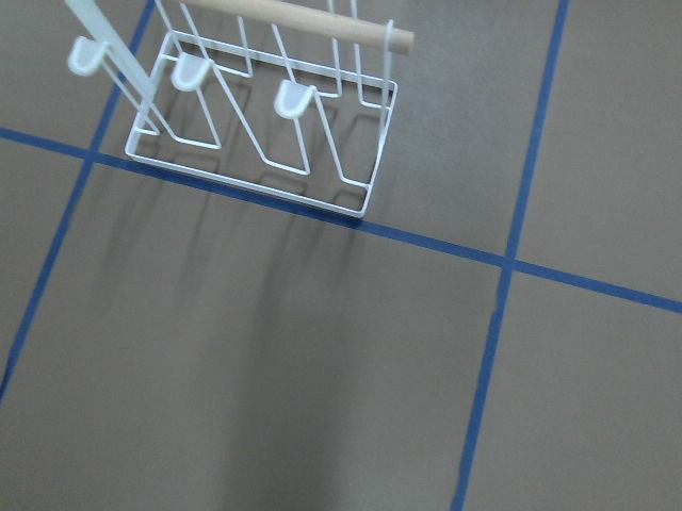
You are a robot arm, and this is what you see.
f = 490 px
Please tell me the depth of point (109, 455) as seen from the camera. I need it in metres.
0.413 metres
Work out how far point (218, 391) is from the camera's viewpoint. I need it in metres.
0.420 metres
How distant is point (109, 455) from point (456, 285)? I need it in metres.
0.328 metres
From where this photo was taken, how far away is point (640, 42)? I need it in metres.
0.471 metres
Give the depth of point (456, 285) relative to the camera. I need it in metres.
0.431 metres
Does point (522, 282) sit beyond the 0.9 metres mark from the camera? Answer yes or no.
no
